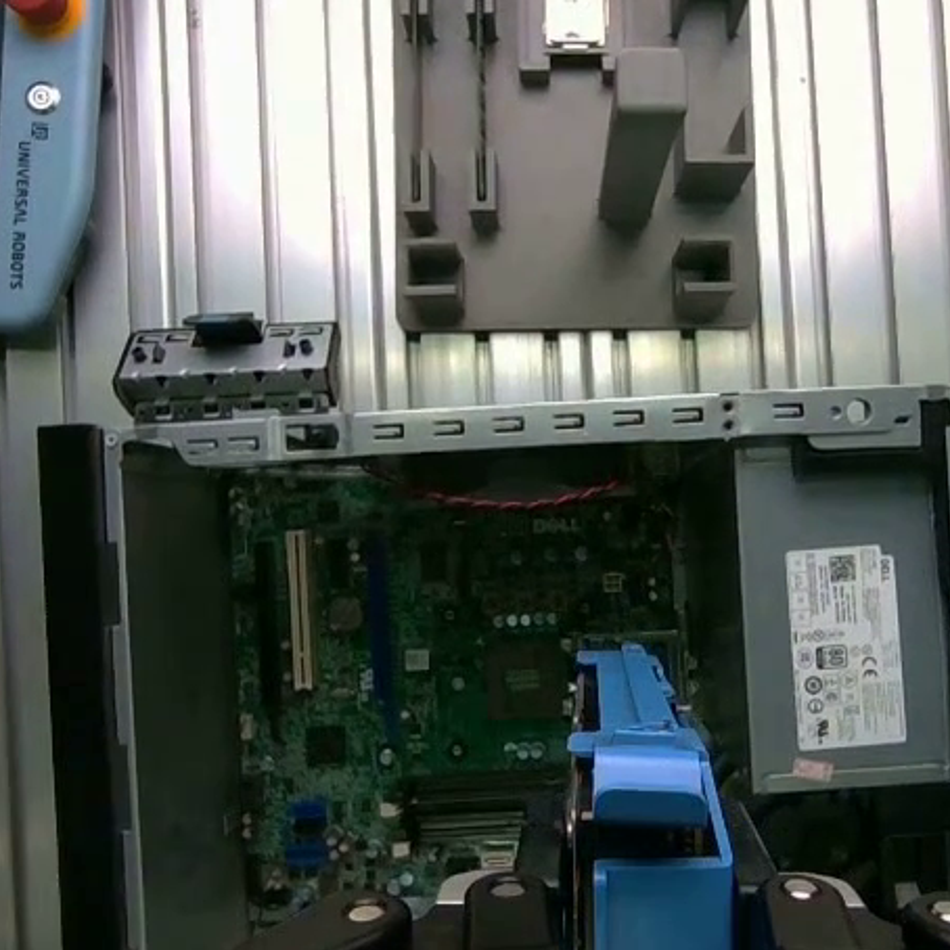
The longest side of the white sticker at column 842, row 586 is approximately 0.076 m.
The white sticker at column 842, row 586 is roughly 0.042 m across.
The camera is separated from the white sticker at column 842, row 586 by 0.322 m.
